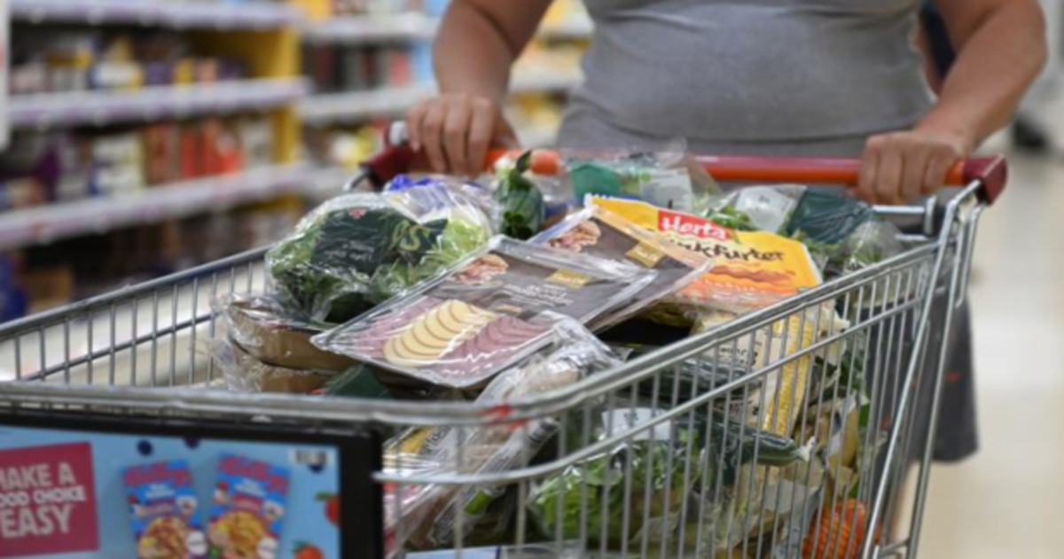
In the comparison between the cart handle at pixel (x=729, y=170) and the green leafy vegetable in bag at pixel (x=371, y=249), the closer to the camera is the green leafy vegetable in bag.
Seen from the camera, the sliced deli meat package at pixel (x=485, y=313) lies at a depth of one hundred sixty-two centimetres.
